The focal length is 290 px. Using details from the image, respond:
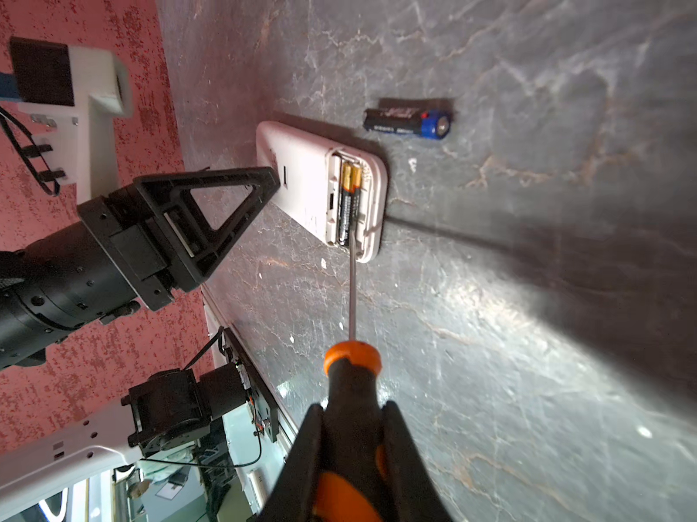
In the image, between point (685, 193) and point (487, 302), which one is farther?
point (487, 302)

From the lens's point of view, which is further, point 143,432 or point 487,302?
point 143,432

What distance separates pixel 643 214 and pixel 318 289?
0.185 meters

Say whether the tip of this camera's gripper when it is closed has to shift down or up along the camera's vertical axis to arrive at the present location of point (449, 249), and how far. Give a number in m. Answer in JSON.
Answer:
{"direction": "up", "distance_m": 0.053}

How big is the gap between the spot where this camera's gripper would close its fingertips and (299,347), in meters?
0.195

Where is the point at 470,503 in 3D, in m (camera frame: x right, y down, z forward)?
(0.061, 0.113, 0.150)

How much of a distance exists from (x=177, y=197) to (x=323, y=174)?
3.45 inches

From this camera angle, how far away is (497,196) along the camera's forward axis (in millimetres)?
104

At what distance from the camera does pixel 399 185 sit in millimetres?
140

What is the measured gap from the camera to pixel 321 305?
9.03 inches

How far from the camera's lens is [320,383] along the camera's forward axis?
264 mm

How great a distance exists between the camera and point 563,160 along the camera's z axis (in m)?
0.087

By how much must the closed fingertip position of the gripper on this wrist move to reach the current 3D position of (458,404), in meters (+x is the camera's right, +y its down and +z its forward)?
(0.053, 0.015, 0.046)

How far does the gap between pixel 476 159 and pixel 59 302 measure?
23.3 cm

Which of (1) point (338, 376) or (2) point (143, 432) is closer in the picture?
(1) point (338, 376)

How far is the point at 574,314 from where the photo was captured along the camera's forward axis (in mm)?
94

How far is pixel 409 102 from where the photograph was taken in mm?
125

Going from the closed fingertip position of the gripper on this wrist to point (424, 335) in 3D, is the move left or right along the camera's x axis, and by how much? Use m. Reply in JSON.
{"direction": "right", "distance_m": 0.040}

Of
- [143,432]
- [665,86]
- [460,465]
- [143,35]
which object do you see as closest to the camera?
[665,86]

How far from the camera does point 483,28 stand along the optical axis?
0.312 feet

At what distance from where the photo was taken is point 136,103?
51.4cm

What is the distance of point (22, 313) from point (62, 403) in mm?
623

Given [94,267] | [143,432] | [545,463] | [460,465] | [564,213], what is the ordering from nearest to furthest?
[564,213], [545,463], [460,465], [94,267], [143,432]

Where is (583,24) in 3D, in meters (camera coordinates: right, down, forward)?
(0.062, -0.059, 0.077)

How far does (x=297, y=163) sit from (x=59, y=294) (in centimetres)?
15.6

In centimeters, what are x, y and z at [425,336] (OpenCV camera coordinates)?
(3.8, 3.5, 14.8)

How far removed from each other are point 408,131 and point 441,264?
0.055 meters
